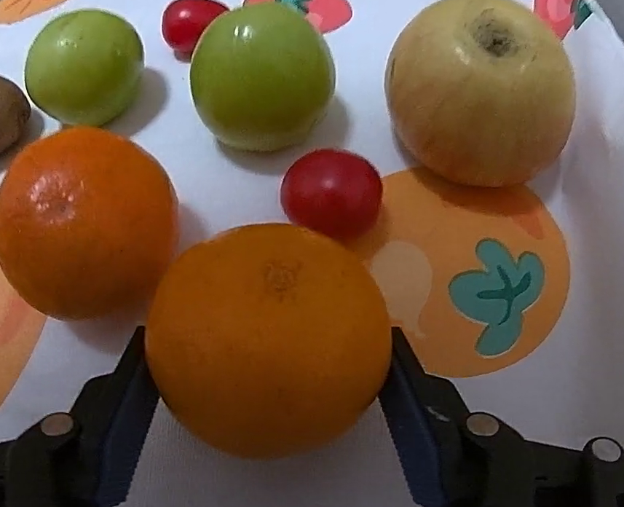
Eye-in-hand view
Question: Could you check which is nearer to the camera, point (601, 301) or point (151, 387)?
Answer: It looks like point (151, 387) is nearer.

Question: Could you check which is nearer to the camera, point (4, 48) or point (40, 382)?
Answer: It looks like point (40, 382) is nearer.

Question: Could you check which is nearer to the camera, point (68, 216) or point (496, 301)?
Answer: It looks like point (68, 216) is nearer.

